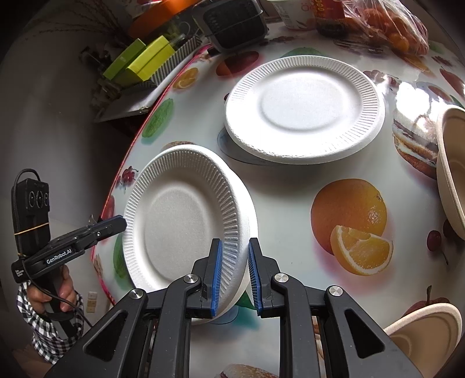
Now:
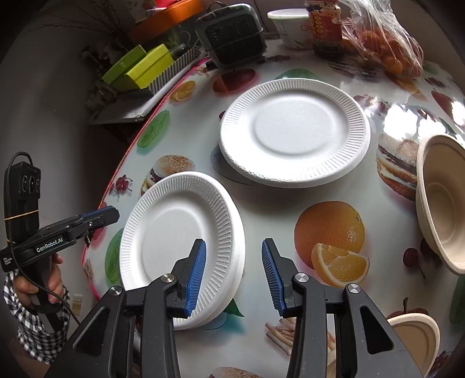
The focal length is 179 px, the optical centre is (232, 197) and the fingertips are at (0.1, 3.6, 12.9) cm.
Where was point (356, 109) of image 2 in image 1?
[367, 82]
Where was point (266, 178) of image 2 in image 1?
[277, 155]
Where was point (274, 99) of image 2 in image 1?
[280, 77]
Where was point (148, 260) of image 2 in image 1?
[152, 249]
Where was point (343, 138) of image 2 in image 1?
[356, 111]
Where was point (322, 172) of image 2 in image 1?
[337, 147]
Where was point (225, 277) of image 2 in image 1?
[235, 269]
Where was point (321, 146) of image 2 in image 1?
[334, 120]
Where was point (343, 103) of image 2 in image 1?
[353, 77]
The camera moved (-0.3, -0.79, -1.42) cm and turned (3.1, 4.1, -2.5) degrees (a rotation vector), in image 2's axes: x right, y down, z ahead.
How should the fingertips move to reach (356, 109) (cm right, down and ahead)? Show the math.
Match in image 1: (367, 82)
Lens distortion: too large to triangulate
Depth: about 14.9 cm
Right of the camera: about 14.2 cm
Down from the camera: about -10.1 cm
Offset = (right, down, depth) - fingertips = (14.2, -10.1, 14.9) - (0.1, 3.6, 12.9) = (14.1, -13.7, 2.0) cm
If I closed now, would that point be between the fingertips? no
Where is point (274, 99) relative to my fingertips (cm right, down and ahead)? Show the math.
Match in image 1: (280, 77)
Lens distortion: too large to triangulate
Depth: about 21.0 cm
Right of the camera: about 5.6 cm
Down from the camera: about -13.2 cm
Offset = (right, down, depth) - fingertips = (5.6, -13.2, 21.0) - (0.1, 3.6, 12.9) = (5.5, -16.8, 8.1) cm
If I closed now, would that point be between the fingertips? no
